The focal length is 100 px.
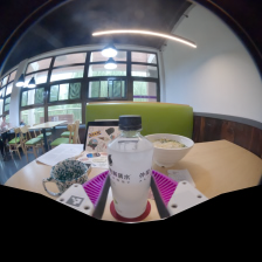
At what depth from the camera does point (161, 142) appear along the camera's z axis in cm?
39.2

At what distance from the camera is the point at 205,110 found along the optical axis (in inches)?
48.99

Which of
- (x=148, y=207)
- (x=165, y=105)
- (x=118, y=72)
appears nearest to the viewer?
(x=148, y=207)

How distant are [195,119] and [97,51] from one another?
3.329 m

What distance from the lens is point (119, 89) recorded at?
2839mm

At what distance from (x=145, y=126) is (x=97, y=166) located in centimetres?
82.4

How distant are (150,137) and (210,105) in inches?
52.35

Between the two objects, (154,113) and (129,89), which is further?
(129,89)

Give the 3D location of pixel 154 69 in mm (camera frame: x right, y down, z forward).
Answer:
(764, -1992, 2858)

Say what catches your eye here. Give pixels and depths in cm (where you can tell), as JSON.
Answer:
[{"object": "pale bowl", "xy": [169, 148]}, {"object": "table", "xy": [216, 164]}, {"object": "clear plastic water bottle", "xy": [130, 170]}, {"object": "long ceiling light strip", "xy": [144, 31]}, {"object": "small upright printed card", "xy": [101, 138], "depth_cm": 53.0}, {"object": "green bench backrest", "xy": [158, 117], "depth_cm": 109.7}]

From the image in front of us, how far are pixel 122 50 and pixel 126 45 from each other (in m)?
0.286

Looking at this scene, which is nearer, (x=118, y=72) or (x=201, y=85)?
(x=201, y=85)

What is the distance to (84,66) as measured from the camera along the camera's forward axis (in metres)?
2.422

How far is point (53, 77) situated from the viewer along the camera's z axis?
2.137 m

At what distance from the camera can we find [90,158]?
415 millimetres

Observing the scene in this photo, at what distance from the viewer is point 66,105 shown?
2.562 m

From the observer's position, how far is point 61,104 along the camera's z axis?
2.497 metres

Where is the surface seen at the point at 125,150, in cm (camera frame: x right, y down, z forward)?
(-0.6, 2.1, 10.6)
